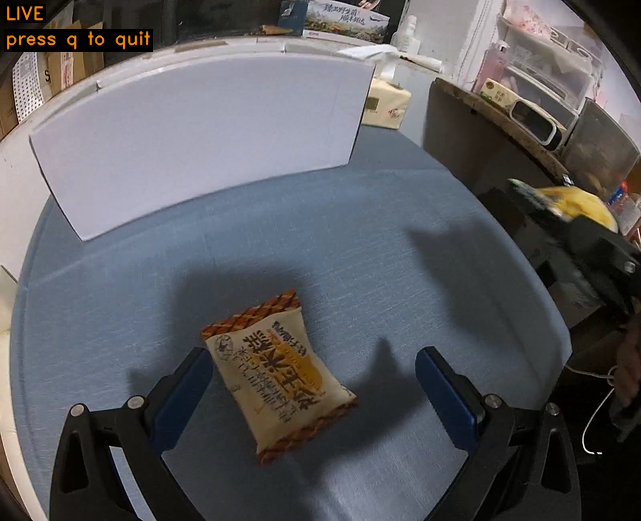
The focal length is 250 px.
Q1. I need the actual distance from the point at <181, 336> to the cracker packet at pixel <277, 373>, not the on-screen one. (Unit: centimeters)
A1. Estimated: 6.5 centimetres.

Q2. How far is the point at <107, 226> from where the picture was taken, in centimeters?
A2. Estimated at 15.4 centimetres.

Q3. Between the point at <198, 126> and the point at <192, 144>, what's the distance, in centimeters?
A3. About 1.5 centimetres apart.

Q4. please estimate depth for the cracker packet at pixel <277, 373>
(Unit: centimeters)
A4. It's about 10.9 centimetres away.

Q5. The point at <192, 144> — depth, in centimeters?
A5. Looks like 14.7 centimetres.

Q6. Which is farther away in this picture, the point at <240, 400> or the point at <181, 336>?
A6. The point at <181, 336> is the more distant one.

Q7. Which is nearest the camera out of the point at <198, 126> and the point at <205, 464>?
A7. The nearer one is the point at <205, 464>.

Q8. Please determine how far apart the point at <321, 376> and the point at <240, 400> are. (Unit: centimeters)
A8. Around 4.1 centimetres.

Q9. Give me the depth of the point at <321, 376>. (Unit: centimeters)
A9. Looks like 11.1 centimetres.

